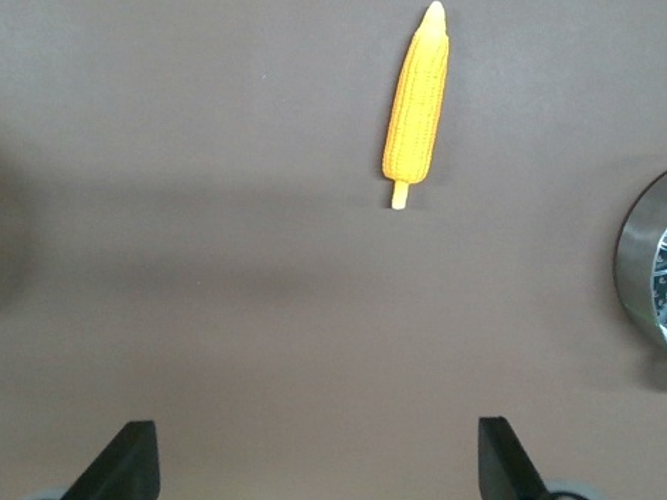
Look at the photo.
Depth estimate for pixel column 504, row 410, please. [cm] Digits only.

64.1

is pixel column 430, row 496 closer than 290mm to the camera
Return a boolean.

False

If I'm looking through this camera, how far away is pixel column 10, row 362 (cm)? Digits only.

65.9

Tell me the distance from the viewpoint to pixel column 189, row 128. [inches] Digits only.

22.9

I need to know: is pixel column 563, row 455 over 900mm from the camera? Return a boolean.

False

